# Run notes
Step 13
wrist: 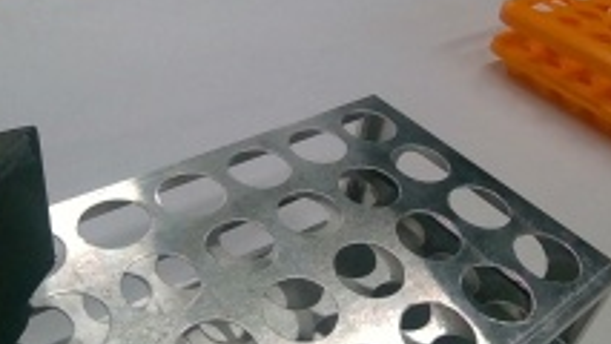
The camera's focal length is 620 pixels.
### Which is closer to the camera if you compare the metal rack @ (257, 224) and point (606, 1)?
The metal rack @ (257, 224).

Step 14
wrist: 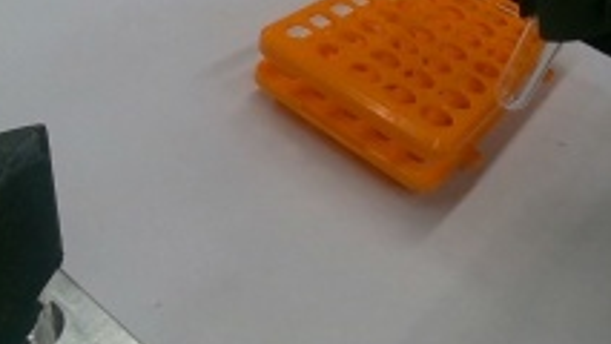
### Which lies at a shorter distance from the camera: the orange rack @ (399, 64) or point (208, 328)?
Point (208, 328).

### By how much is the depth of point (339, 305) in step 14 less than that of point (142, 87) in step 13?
0.056 metres.

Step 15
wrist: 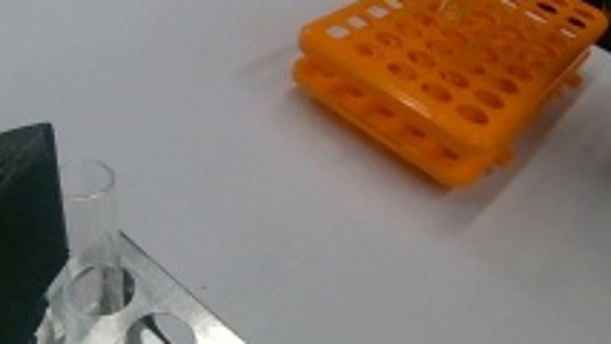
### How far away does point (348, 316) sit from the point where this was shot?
0.279 metres.

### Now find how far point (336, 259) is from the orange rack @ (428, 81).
0.113 metres.

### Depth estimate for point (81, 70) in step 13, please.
0.344 metres.

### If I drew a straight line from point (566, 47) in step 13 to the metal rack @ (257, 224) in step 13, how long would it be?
0.264 metres.

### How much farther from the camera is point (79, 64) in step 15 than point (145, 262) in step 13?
0.203 metres.

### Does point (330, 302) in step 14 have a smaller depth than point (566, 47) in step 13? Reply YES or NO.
YES.

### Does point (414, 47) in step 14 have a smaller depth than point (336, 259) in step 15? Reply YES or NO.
NO.

